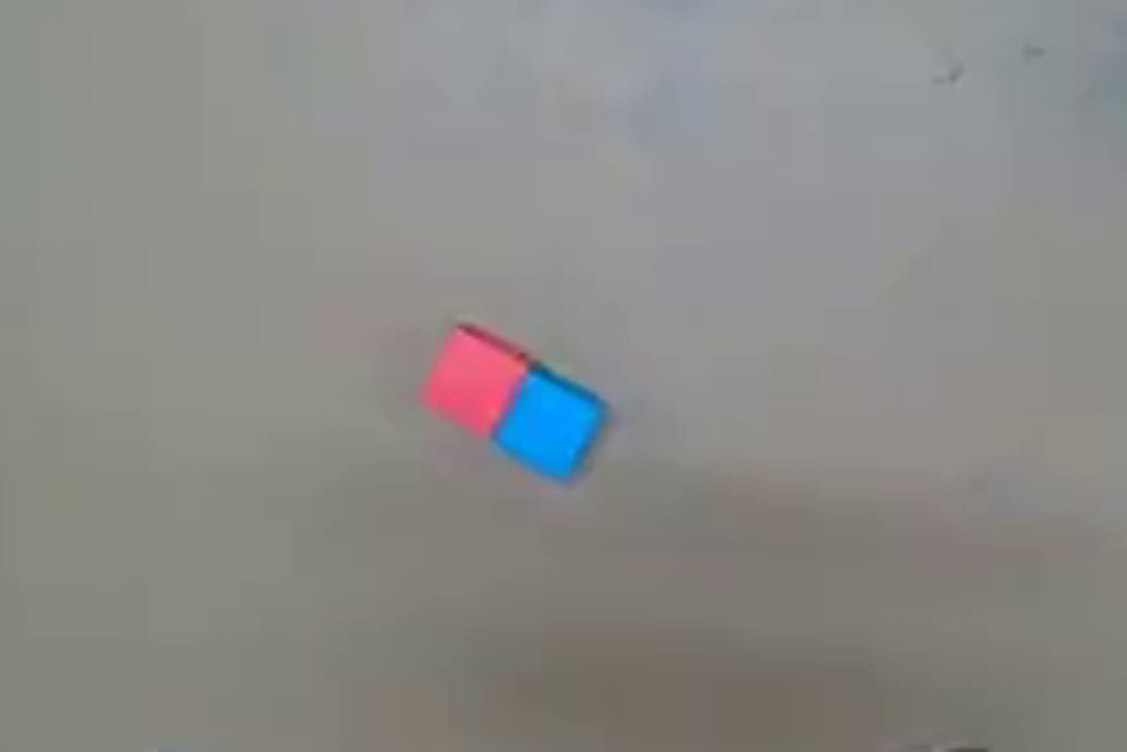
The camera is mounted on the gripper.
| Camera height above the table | 593 mm |
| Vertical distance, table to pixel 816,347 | 0 mm |
